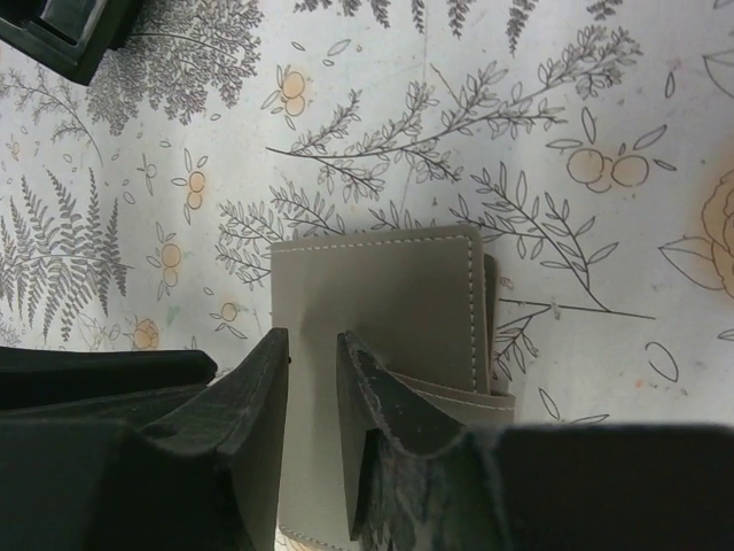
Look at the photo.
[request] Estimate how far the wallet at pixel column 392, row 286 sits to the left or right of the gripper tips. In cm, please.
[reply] 2.4 right
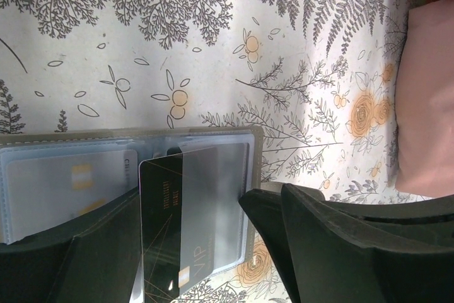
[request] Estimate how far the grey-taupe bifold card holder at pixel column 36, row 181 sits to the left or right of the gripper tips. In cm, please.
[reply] 7.8 left
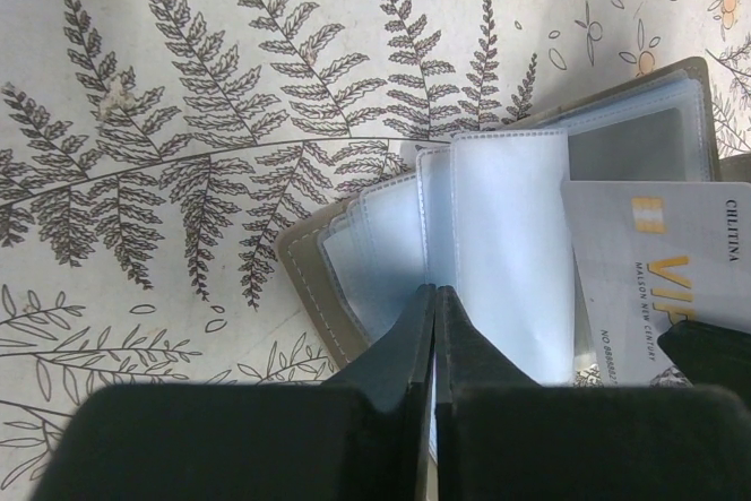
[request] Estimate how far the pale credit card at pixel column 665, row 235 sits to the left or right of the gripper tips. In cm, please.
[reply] 6.5 right
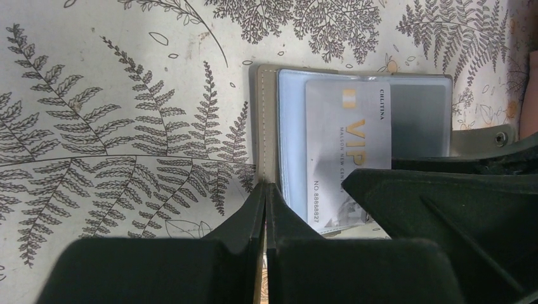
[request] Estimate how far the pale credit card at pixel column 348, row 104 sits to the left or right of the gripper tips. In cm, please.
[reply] 4.8 right
